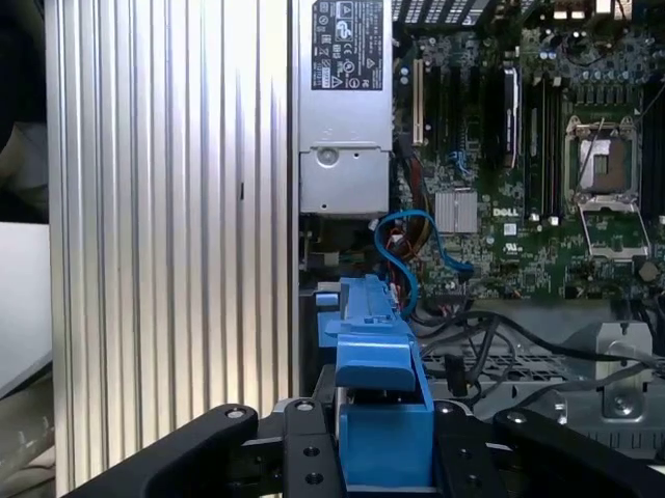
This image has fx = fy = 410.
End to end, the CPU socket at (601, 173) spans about 0.146 m.
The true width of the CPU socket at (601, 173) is 0.078 m.
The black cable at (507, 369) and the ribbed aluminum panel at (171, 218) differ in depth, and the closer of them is the black cable.
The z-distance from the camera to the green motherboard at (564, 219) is 0.423 m.
